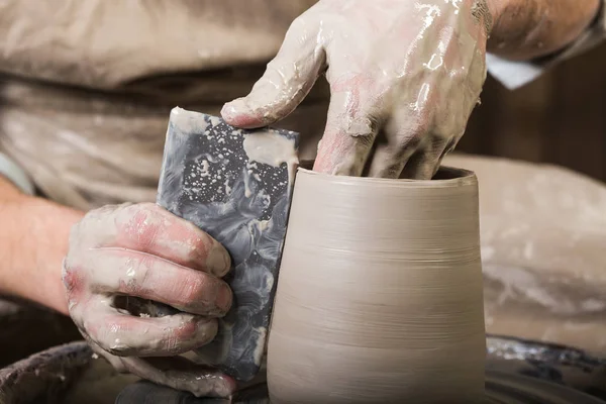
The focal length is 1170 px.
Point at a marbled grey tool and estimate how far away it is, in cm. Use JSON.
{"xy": [234, 219], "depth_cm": 60.5}
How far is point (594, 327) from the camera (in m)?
0.850
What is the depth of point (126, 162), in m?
0.850
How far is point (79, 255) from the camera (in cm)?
62.0
